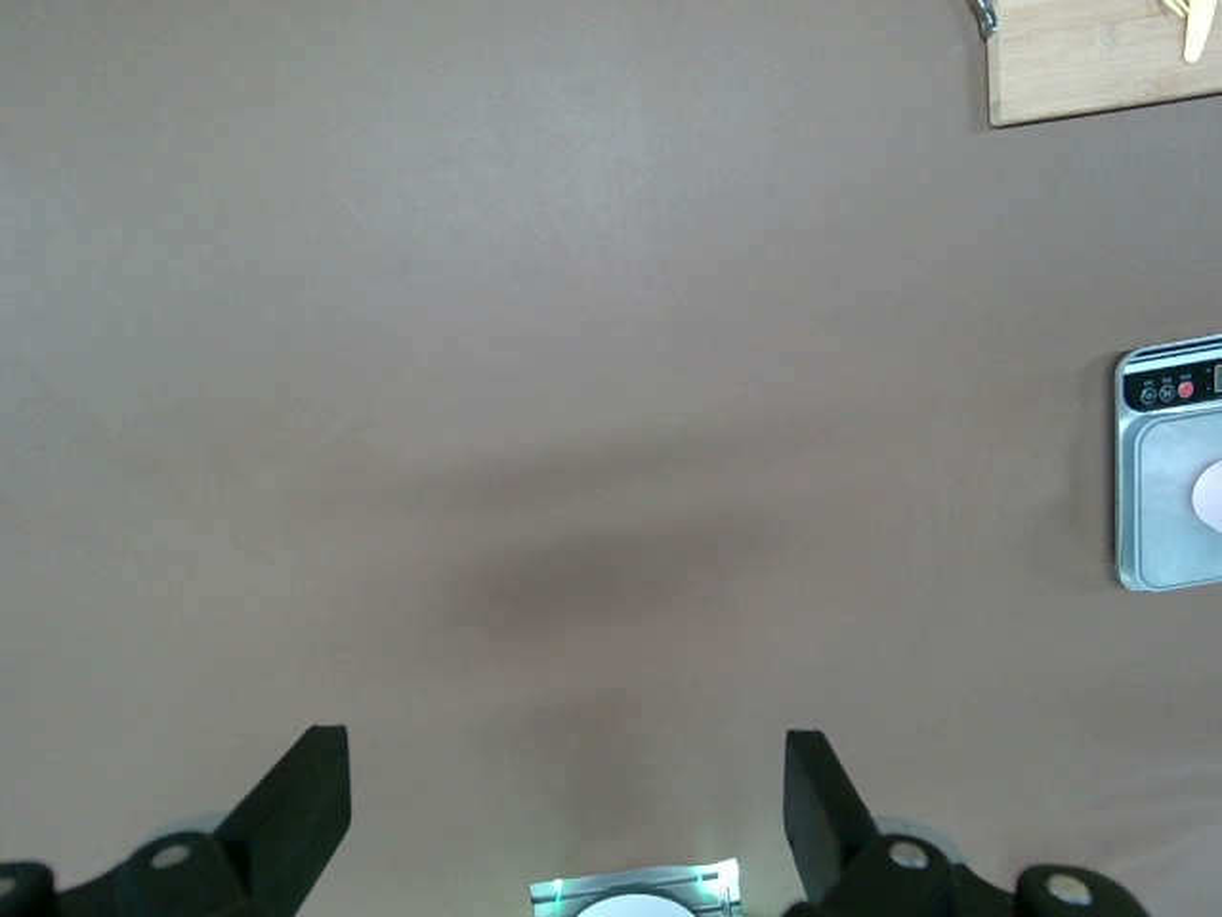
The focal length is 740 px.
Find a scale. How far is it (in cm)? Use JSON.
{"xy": [1169, 478], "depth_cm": 57.1}
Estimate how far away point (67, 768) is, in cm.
63.1
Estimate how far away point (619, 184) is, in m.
0.537
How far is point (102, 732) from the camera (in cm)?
62.4
